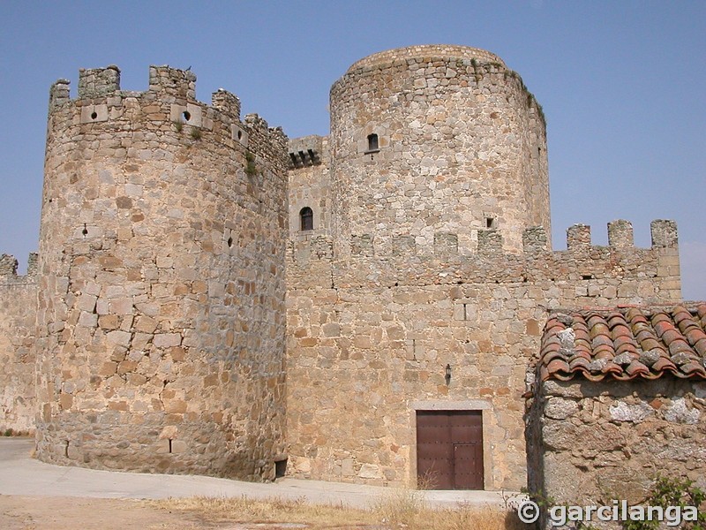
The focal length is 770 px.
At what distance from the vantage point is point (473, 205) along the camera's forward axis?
17547 millimetres

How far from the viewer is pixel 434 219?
57.6 ft

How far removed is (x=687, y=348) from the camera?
290 inches

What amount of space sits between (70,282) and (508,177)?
10.1 meters

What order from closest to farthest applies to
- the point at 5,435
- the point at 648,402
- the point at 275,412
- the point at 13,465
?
the point at 648,402 → the point at 13,465 → the point at 275,412 → the point at 5,435

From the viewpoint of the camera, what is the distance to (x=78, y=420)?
1204 centimetres

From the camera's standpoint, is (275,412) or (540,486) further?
(275,412)

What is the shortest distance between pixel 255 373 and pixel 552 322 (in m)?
6.87

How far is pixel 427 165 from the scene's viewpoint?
17.7 meters

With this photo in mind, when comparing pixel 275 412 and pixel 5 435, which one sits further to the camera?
pixel 5 435

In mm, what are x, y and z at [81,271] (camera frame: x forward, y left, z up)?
(12344, 4345, -106)

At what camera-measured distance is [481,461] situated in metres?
14.2

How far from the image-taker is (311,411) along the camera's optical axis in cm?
1519

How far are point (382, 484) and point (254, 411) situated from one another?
2.85m

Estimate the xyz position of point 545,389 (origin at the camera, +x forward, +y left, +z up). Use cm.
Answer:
(737, -184, -119)

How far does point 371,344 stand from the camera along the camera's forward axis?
14930 millimetres

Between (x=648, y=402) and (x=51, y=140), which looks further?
(x=51, y=140)

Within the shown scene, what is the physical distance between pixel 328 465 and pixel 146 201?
20.3ft

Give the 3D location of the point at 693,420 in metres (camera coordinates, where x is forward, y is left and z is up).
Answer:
(7.09, -3.13, -1.43)

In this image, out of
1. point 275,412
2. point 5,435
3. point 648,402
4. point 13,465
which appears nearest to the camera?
point 648,402

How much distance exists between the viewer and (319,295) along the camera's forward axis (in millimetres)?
15414

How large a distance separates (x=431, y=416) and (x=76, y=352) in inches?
255

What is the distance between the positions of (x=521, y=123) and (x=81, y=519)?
44.9 feet
